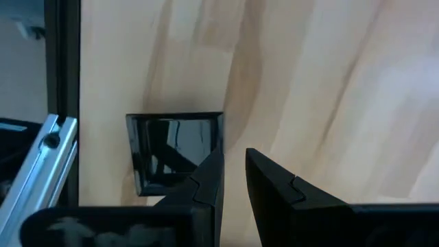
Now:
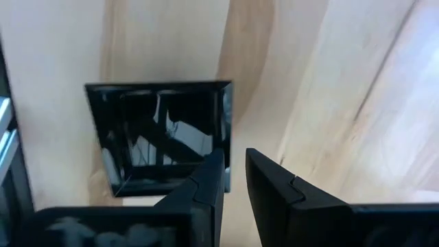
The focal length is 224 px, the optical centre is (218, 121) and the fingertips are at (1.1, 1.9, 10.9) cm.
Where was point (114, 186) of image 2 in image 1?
[138, 188]
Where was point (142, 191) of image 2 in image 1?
[158, 192]
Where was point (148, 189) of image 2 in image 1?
[163, 190]
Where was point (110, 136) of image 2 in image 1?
[139, 150]
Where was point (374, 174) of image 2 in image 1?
[341, 182]
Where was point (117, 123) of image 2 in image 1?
[144, 141]
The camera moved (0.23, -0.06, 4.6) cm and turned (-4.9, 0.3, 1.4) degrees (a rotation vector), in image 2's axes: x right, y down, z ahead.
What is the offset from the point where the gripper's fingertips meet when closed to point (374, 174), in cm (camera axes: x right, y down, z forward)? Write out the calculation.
In image 1: (341, 182)
Lens distortion: small
Without the rotation = (341, 182) rotated by (4.9, -0.3, -1.4) degrees = (338, 159)
Shift in x = 338 − 374 = -36 px
Pixels from centre = 338 − 218 = 120 px
Depth = (focal length × move right − pixels from centre × move ahead) / shift = (224 × 0.23 − 120 × 4.6) / (-36) = (51.52 − 552) / (-36) = -500.48 / (-36) = 13.9 cm
Right of the camera = (x − centre x) × depth / focal length = (374 − 218) × 13.9 / 224 = 9.7 cm
Down from the camera = (y − centre y) × depth / focal length = (174 − 121) × 13.9 / 224 = 3.3 cm
From the fingertips = (right, down, depth) − fingertips = (9.7, 3.3, 13.9) − (1.1, 1.9, 10.9) = (8.6, 1.4, 3.0) cm
Between the fingers? no
